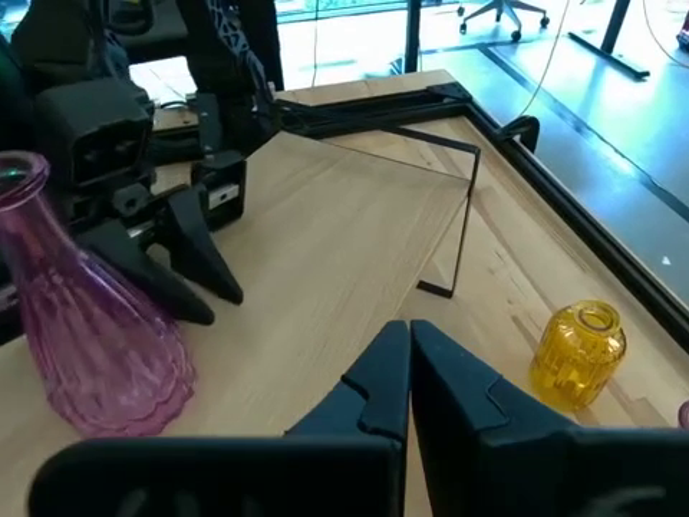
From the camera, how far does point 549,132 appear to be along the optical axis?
2341 millimetres

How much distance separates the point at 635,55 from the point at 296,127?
3.156m

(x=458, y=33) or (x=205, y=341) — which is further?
(x=458, y=33)

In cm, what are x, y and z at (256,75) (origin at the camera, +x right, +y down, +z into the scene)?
(-12.3, -25.6, 65.7)

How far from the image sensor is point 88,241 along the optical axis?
9.86 inches

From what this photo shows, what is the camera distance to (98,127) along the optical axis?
0.816ft

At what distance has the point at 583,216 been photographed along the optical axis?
559mm

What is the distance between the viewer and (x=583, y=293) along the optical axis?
48.8cm

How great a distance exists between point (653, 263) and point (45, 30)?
1905 mm

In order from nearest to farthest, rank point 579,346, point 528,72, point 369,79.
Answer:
1. point 579,346
2. point 369,79
3. point 528,72

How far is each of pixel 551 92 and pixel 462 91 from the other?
7.272ft

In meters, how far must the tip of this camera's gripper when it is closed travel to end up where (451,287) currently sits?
0.399

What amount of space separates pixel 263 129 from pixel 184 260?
437 mm

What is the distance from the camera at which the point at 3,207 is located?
189 mm

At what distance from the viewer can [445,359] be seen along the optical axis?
0.081 metres

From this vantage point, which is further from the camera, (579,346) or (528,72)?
(528,72)

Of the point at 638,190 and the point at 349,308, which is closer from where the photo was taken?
the point at 349,308

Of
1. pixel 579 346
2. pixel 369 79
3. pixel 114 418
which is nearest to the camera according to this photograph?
pixel 114 418

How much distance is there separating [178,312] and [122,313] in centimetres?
3.1

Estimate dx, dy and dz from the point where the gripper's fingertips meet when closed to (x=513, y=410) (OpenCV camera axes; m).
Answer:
(0.008, 0.002, -0.045)

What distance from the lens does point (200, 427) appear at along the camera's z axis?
0.249 m

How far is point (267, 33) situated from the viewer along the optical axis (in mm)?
982

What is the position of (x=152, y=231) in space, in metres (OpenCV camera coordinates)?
(-0.122, -0.017, 0.302)

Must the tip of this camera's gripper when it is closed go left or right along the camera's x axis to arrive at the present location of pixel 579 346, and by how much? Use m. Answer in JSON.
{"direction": "right", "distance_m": 0.166}

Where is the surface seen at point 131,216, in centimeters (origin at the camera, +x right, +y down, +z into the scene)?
(-13.0, -2.6, 28.9)

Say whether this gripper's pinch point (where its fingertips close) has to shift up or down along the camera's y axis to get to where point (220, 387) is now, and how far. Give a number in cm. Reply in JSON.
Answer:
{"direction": "down", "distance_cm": 5.4}

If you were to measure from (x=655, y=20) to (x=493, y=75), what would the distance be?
1379mm
